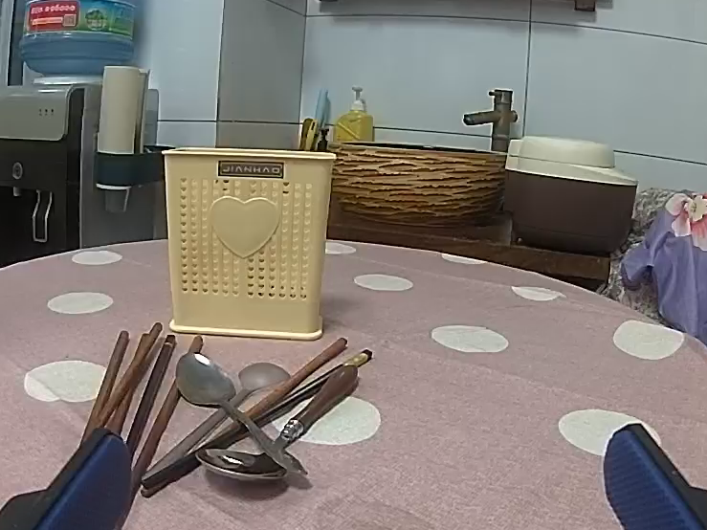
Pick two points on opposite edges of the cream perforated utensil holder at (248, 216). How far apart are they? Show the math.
True span: about 13.1 cm
Opposite edges: (170, 240), (324, 246)
Span in the image = sqrt((324 - 170)^2 + (246 - 240)^2) = 154 px
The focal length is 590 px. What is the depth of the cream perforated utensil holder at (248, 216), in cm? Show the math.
Depth = focal length * true span / span in the image = 590 * 13.1 / 154 = 50.2 cm
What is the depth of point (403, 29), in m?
1.431
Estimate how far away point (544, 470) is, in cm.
31.5
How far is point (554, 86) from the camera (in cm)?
134.6
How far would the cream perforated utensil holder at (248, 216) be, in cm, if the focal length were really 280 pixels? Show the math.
Depth = focal length * true span / span in the image = 280 * 13.1 / 154 = 23.8 cm
